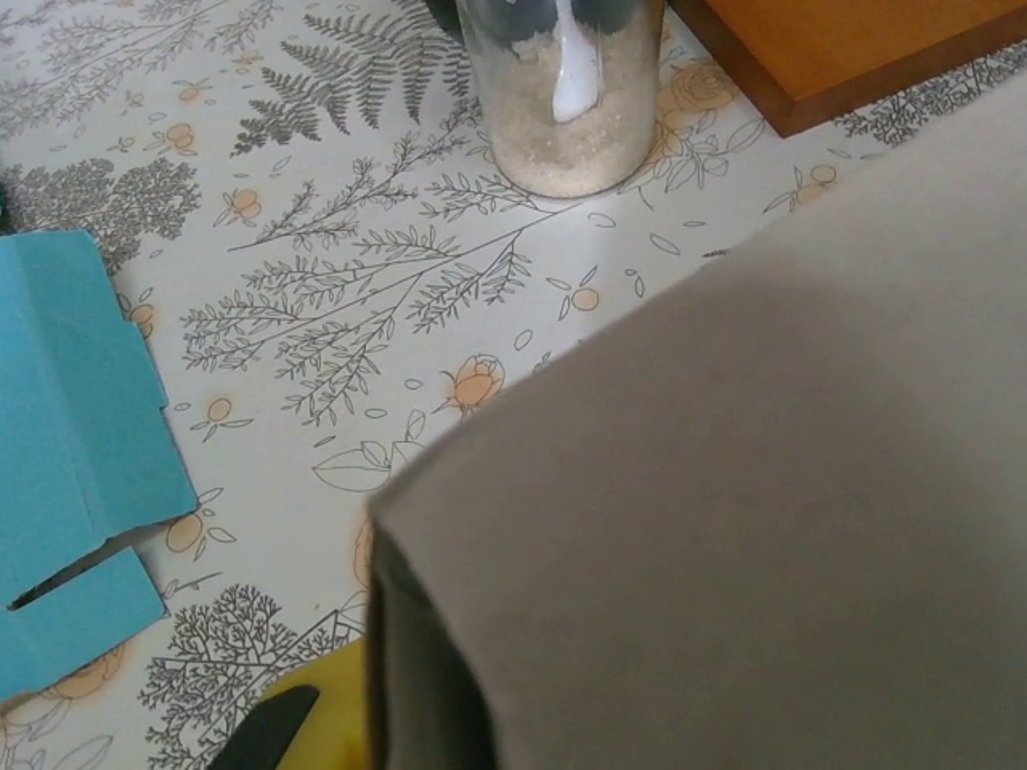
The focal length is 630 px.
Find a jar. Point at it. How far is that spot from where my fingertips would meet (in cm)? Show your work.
Where the fingertips would meet: at (530, 614), depth ≈ 9.4 cm
Jar: at (565, 68), depth ≈ 18.2 cm
Ahead = object depth − fingertip depth = 18.2 − 9.4 = 8.8 cm
Right of the fingertips ≈ 1.2 cm
Down from the fingertips ≈ -12.7 cm
Straight-line distance = √(ahead² + right² + down²) = √(8.8² + 1.2² + (-12.7)²) = 15.5 cm
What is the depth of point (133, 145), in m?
0.28
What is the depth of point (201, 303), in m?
0.24
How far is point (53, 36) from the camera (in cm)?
32.5
